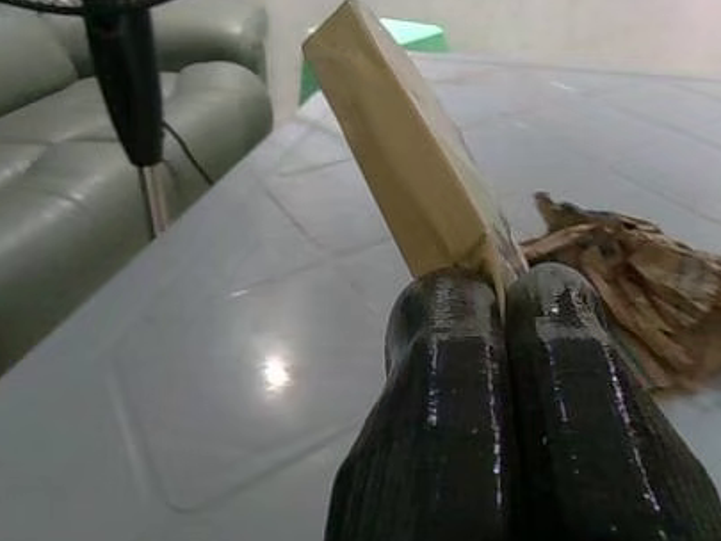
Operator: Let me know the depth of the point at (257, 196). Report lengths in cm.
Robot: 44.2 cm
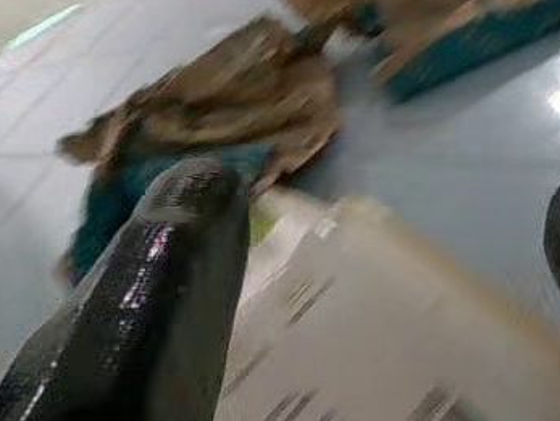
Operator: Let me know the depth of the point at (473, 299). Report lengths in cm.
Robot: 14.3 cm
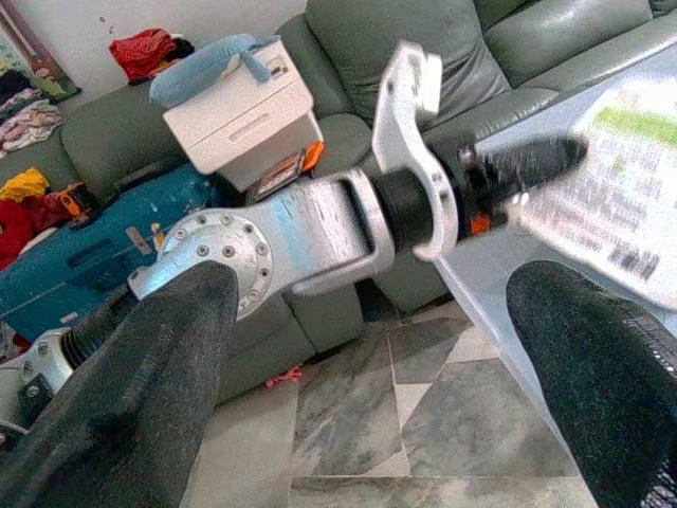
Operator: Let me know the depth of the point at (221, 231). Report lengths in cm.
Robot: 21.4 cm
